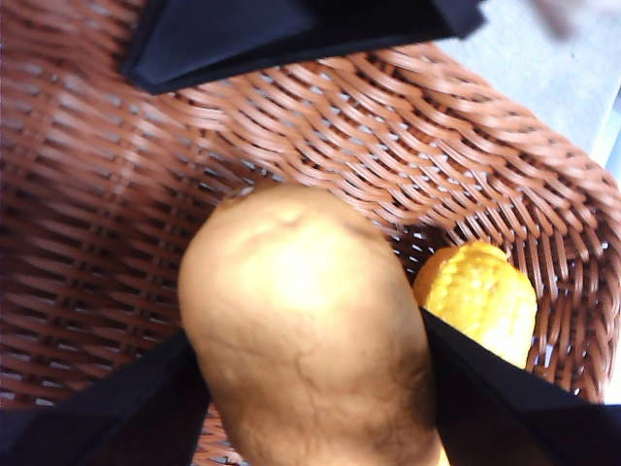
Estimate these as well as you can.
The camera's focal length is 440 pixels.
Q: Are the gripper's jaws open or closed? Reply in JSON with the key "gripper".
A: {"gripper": "open"}
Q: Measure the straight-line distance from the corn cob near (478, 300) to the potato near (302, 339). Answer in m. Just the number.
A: 0.115
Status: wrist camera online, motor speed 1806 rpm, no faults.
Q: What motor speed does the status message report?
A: 1806 rpm
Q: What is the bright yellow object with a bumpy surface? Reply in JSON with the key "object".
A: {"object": "corn cob"}
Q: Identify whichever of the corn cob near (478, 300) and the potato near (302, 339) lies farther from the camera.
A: corn cob
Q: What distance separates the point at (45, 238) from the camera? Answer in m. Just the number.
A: 0.159
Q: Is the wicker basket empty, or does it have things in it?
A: It has things in it
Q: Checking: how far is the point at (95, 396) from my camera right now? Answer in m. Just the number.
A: 0.083
